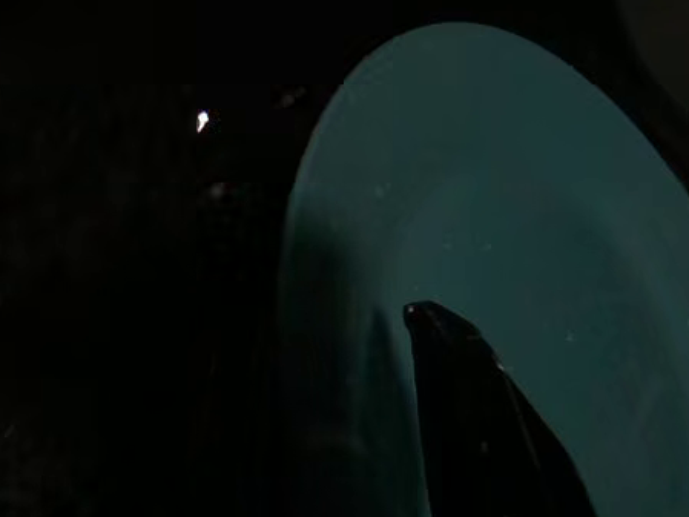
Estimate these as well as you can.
Which has the larger distance to the camera, the point at (640,258) or the point at (86,462)?
Answer: point at (640,258)
Depth of the point at (17,283) from the viewer (centimetres)?
Answer: 11.6
farther from camera: the point at (528,200) than the point at (462,256)? Write 1 for yes and 0 for no.
Answer: 1
Need depth of the point at (656,258) from the camera. I need it in centimetres.
Answer: 21.7
From this vantage point, how far off is the point at (571,220) (centimetres)?
Answer: 19.8
